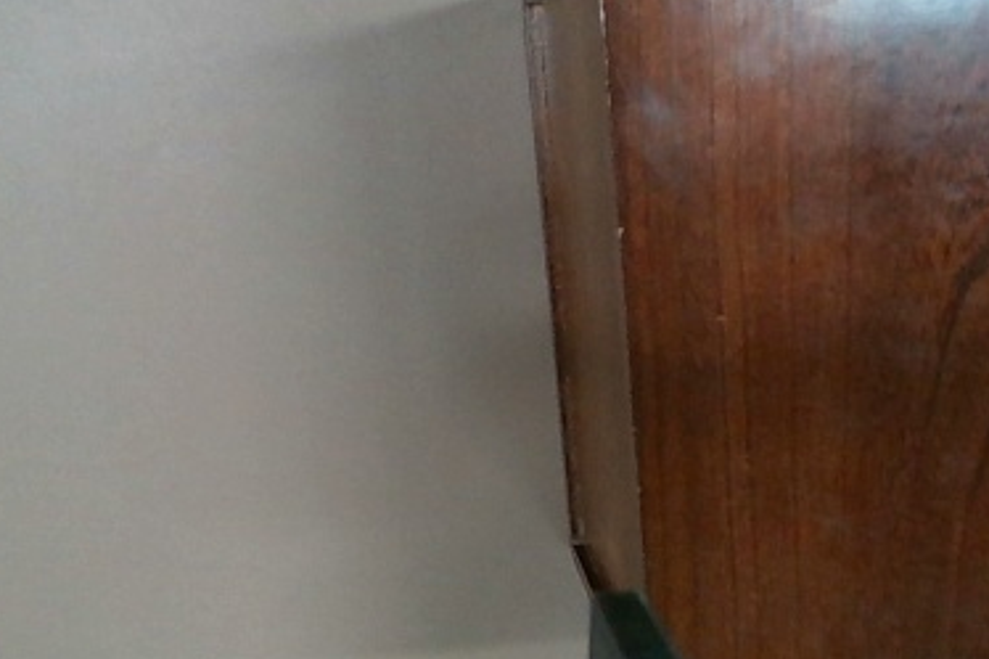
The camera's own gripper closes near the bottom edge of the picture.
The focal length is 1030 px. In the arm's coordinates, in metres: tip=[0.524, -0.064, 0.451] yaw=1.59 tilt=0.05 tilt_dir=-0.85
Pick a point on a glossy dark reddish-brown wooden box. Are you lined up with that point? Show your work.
Glossy dark reddish-brown wooden box: at (863, 152)
Where the gripper would land: (367, 267)
Offset right in the picture ≈ 0.196 m
Offset up in the picture ≈ 0.070 m
Picture right, in the arm's axes = (cos(yaw), sin(yaw)) = (cos(1.59), sin(1.59)) = (-0.019, 1.000)
Picture up, in the arm's axes = (-sin(yaw), cos(yaw)) = (-1.000, -0.019)
Move = offset right × picture right + offset up × picture up = 0.196 × (-0.019, 1.000) + 0.070 × (-1.000, -0.019) = (-0.074, 0.195) m
Target = tip + move = (0.524, -0.064) + (-0.074, 0.195) = (0.450, 0.131) m
Distance to move = √((-0.074)² + 0.195²) = 0.209 m
Lined up (within 0.02 m)? 0.209 ≥ 0.02, so no
